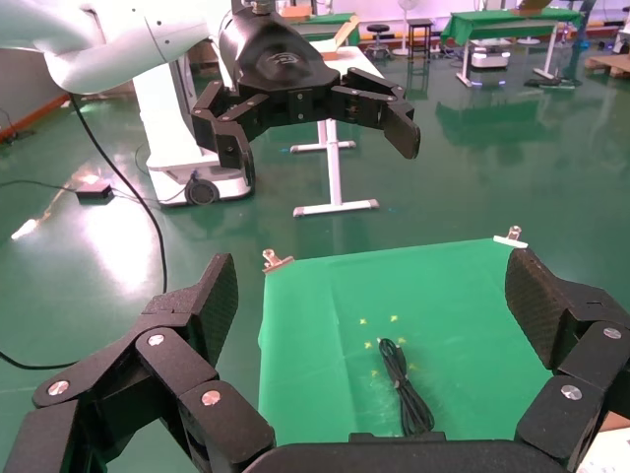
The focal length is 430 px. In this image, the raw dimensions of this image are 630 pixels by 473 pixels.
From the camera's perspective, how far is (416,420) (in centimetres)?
55.5

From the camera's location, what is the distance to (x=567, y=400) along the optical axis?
0.07 m

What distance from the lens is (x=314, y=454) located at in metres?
0.07

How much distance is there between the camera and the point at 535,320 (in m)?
0.12

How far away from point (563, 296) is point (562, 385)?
1.65 inches

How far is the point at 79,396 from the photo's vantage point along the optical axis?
8.8 cm

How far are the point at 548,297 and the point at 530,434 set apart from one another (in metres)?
0.06

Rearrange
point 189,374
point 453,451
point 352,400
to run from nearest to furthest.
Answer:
point 453,451, point 189,374, point 352,400

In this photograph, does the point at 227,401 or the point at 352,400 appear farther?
the point at 352,400

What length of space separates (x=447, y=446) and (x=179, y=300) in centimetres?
8.2

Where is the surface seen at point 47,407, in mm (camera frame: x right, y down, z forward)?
(-51, 32, 84)

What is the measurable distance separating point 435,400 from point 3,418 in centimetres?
70.7

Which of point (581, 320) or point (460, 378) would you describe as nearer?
point (581, 320)

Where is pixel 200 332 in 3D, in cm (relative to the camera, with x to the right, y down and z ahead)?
(-3.0, 2.6, 11.6)

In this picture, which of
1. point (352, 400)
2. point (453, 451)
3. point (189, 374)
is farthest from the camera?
point (352, 400)

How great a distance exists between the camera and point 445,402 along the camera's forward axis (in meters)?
0.59

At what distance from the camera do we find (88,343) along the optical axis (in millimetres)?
961

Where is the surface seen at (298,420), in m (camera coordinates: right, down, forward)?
(-0.021, 0.250, 0.583)

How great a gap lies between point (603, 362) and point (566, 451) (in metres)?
0.03

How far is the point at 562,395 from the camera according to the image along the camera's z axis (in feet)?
0.25

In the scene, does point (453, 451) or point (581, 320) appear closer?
point (453, 451)

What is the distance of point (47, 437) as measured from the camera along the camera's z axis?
0.08 m

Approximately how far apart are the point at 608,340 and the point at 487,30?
10.799ft
